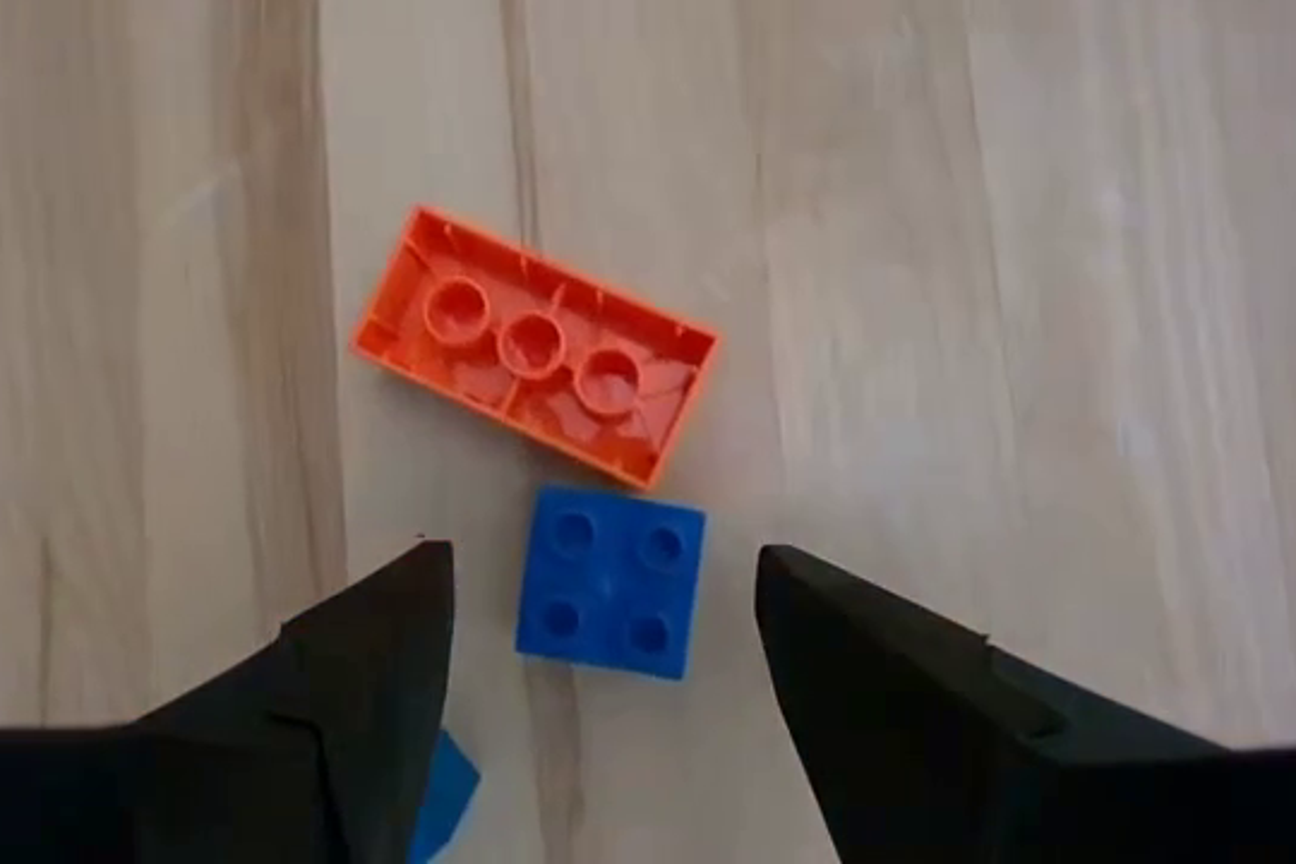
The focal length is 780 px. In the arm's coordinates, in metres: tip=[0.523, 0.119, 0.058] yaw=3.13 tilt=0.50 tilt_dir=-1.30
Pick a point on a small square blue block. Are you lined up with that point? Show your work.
Small square blue block: pixel (610, 579)
Spot straight below the gripper: (633, 559)
Error right in the image ≈ -0.004 m
Error up in the image ≈ -0.003 m
Image right, in the arm's axes = (cos(yaw), sin(yaw)) = (cos(3.13), sin(3.13)) = (-1.000, 0.012)
Image up, in the arm's axes = (-sin(yaw), cos(yaw)) = (-0.012, -1.000)
Move = error right × image right + error up × image up = -0.004 × (-1.000, 0.012) + (-0.003) × (-0.012, -1.000) = (0.004, 0.003) m
Target = tip + move = (0.523, 0.119) + (0.004, 0.003) = (0.527, 0.122) m
Distance to move = √(0.004² + 0.003²) = 0.005 m
Lined up (within 0.02 m)? 0.005 < 0.02, so yes
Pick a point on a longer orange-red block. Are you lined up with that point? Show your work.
Longer orange-red block: pixel (534, 344)
Spot straight below the gripper: (633, 559)
Error right in the image ≈ -0.018 m
Error up in the image ≈ 0.042 m
Image right, in the arm's axes = (cos(yaw), sin(yaw)) = (cos(3.13), sin(3.13)) = (-1.000, 0.012)
Image up, in the arm's axes = (-sin(yaw), cos(yaw)) = (-0.012, -1.000)
Move = error right × image right + error up × image up = -0.018 × (-1.000, 0.012) + 0.042 × (-0.012, -1.000) = (0.017, -0.042) m
Target = tip + move = (0.523, 0.119) + (0.017, -0.042) = (0.540, 0.077) m
Distance to move = √(0.017² + (-0.042)²) = 0.045 m
Lined up (within 0.02 m)? 0.045 ≥ 0.02, so no
